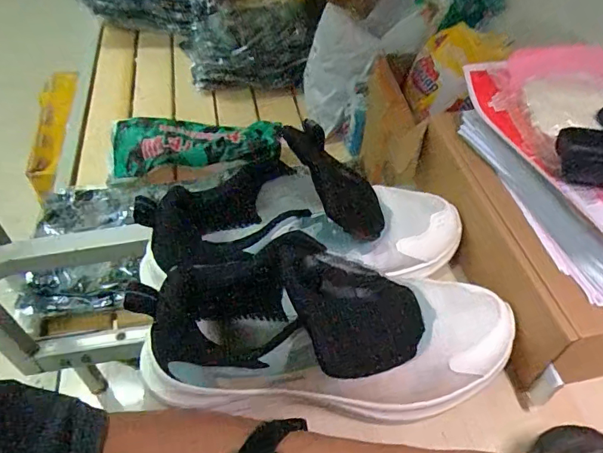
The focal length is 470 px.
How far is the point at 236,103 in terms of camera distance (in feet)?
4.100

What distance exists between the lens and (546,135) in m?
0.397

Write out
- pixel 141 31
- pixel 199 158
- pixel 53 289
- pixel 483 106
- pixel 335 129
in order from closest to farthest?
pixel 483 106 < pixel 53 289 < pixel 199 158 < pixel 335 129 < pixel 141 31

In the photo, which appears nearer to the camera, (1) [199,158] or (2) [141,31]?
(1) [199,158]

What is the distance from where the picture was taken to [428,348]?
33.0 cm

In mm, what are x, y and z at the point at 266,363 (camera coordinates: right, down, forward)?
(-22, 86, 295)

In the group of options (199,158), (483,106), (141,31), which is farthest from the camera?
(141,31)

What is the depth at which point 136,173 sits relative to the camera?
3.208 ft

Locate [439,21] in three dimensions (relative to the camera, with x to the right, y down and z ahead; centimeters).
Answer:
(28.9, -43.1, 98.4)

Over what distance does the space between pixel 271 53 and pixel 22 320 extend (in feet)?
2.711

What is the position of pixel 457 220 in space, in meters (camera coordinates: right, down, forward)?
(0.139, -0.005, 0.419)

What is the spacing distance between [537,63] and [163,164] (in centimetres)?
73.3

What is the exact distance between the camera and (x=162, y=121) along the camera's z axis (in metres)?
1.047

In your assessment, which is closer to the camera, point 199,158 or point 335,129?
point 199,158

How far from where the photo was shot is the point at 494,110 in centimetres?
43.5

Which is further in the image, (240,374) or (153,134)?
(153,134)

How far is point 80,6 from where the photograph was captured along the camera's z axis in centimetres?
149.5

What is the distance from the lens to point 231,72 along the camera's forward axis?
117.8 cm

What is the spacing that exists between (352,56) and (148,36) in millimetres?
701

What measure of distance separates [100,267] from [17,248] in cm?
20.6

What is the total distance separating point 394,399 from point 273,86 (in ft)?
3.312

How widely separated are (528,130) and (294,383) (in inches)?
11.36

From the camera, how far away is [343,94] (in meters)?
1.039
